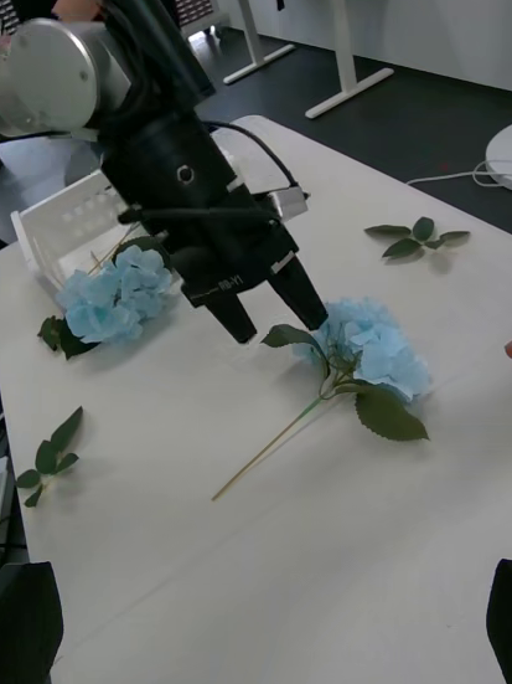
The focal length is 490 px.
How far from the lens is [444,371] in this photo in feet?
1.791

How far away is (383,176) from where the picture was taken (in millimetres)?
830

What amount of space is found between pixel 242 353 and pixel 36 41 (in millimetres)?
423

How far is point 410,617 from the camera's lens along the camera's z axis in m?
0.403

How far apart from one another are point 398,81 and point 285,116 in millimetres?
657

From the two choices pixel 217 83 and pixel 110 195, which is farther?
pixel 217 83

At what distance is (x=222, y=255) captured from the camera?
374mm

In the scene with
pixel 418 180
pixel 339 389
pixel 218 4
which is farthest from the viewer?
pixel 218 4

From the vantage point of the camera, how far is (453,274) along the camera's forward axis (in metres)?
0.638

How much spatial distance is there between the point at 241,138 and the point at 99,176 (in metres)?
0.350

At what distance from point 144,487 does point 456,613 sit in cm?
34.4

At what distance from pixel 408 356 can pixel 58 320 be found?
1.875 feet

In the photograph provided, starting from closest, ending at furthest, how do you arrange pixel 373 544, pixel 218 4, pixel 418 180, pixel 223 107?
pixel 373 544 → pixel 418 180 → pixel 223 107 → pixel 218 4

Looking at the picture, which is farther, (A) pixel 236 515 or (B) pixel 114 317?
(B) pixel 114 317

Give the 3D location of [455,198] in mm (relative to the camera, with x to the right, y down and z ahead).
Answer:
(792, -571, 1906)

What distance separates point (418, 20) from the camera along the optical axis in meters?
2.452

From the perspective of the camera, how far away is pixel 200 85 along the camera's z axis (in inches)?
13.43

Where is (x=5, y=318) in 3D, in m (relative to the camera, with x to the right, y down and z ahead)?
(-0.462, -0.044, 0.900)

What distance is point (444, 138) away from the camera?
2.187 m

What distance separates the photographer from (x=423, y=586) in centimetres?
41.5

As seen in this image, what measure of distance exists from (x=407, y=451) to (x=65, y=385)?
49.5 cm

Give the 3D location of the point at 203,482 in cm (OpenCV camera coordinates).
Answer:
(-5.8, 15.6, 54.7)

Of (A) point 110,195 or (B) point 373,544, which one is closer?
(B) point 373,544
